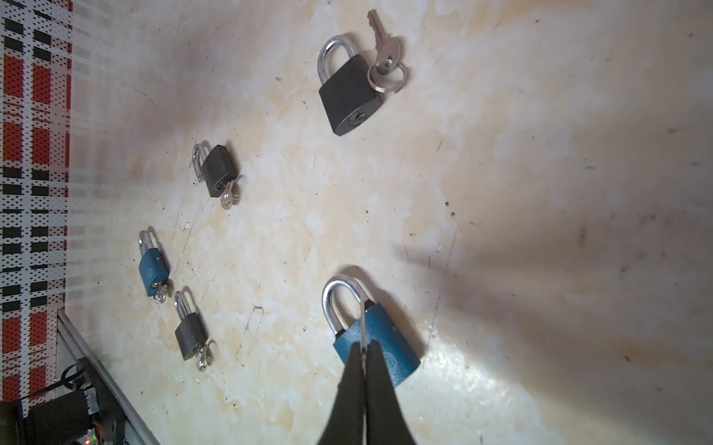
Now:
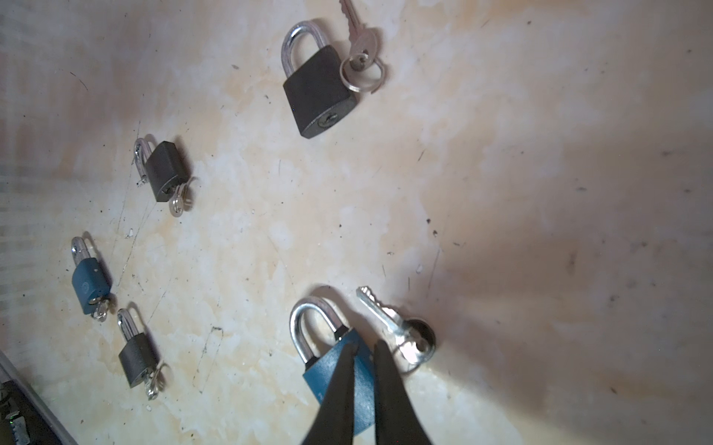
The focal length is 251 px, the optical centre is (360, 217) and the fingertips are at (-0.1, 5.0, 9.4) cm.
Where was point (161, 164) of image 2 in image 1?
[215, 164]
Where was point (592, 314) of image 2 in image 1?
[604, 284]
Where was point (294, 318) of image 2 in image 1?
[326, 294]
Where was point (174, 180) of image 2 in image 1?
[225, 177]
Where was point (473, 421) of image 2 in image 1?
[490, 389]
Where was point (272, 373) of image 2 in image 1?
[306, 347]
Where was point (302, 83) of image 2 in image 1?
[334, 88]
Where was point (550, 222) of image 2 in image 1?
[561, 200]
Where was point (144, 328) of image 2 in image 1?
[195, 308]
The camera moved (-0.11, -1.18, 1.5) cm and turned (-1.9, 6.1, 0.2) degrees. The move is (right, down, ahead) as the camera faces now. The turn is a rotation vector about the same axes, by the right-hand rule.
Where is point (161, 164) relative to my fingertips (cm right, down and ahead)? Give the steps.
In image 1: (215, 164)
Lens distortion: small
Corrected for the turn = (215, 164) rotated by (1.9, -6.1, -0.2) degrees = (175, 152)
Disparity in x = 175 - 161 = 14 px
Pixels from centre = 175 - 360 = -185 px
Depth = (focal length * move right - pixels from centre * move ahead) / disparity = (251 * (-0.11) - (-185) * 1.5) / 14 = (-27.61 - (-277.5)) / 14 = 249.89 / 14 = 17.8 cm
Right of the camera ~ -14.2 cm
Down from the camera ~ -3.6 cm
Offset = (right, down, depth) - fingertips = (-14.2, -3.6, 17.8) - (-0.1, 5.0, 9.4) = (-14.1, -8.6, 8.4) cm
Would the fingertips close on that exact spot? no
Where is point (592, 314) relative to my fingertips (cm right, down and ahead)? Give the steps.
In image 1: (604, 284)
Lens distortion: small
Corrected for the turn = (604, 284) rotated by (1.9, -6.1, -0.2) degrees = (555, 269)
Disparity in y = 269 - 314 = -45 px
Pixels from centre = 269 - 217 = 52 px
Depth = (focal length * move down - pixels from centre * move ahead) / disparity = (251 * (-1.18) - 52 * 1.5) / (-45) = (-296.18 - 78) / (-45) = -374.18 / (-45) = 8.3 cm
Right of the camera ~ 7.7 cm
Down from the camera ~ 3.0 cm
Offset = (right, down, depth) - fingertips = (7.7, 3.0, 8.3) - (-0.1, 5.0, 9.4) = (7.8, -2.0, -1.1) cm
Would the fingertips close on that exact spot? no
